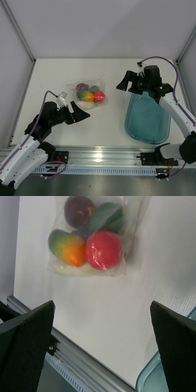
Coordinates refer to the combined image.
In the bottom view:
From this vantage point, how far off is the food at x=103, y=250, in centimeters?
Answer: 31.0 cm
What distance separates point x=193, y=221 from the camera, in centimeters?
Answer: 28.3 cm
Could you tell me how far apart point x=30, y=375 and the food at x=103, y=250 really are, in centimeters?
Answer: 25.2 cm
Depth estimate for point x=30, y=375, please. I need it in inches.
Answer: 4.2 in
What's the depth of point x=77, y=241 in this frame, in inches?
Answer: 13.8 in
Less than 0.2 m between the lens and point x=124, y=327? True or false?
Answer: false
